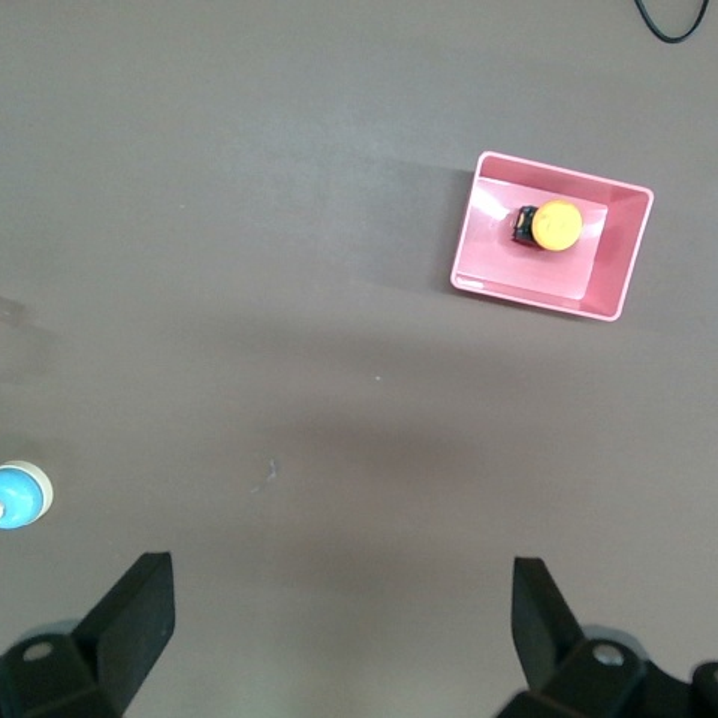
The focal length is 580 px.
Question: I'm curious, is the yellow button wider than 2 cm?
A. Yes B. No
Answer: A

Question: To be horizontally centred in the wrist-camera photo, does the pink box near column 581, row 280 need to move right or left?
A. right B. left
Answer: B

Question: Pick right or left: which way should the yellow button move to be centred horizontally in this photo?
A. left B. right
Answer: A

